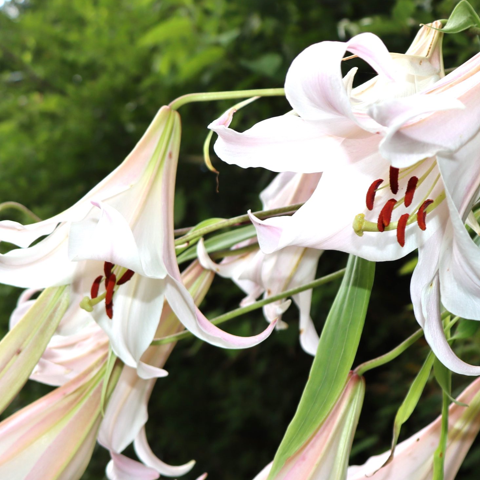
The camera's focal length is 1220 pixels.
- Between the white lily flower at x=398, y=167 and the slender green branch at x=255, y=306, which is at greater depth? Format: JSON
- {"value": "slender green branch"}
